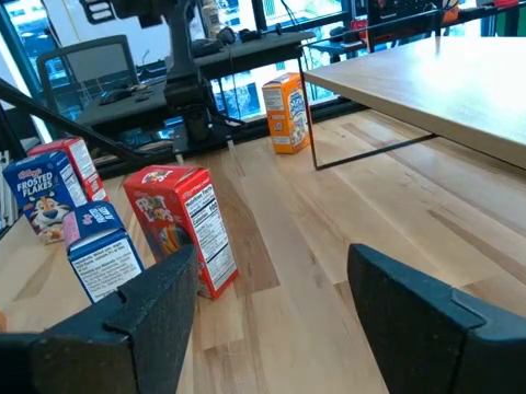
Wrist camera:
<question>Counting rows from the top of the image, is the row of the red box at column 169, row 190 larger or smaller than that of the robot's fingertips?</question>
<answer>Smaller</answer>
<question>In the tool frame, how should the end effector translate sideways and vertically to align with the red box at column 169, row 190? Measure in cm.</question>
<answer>Left by 7.1 cm / down by 4.1 cm</answer>
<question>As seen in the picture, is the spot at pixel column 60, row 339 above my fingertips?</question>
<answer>No</answer>
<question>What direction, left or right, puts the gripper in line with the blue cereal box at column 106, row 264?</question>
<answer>Left</answer>
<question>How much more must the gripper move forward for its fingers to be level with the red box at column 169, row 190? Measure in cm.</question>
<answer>17.7 cm</answer>
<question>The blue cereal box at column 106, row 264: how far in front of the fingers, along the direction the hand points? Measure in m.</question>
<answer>0.111 m</answer>
